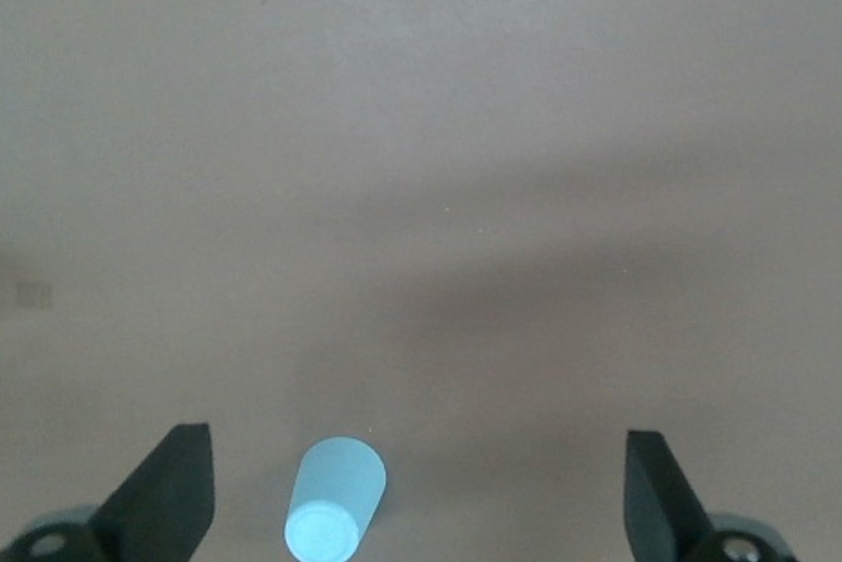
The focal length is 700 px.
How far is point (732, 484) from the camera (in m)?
0.605
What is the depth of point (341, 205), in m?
0.567
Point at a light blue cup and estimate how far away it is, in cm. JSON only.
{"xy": [334, 504], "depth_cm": 52.2}
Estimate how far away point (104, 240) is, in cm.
57.5
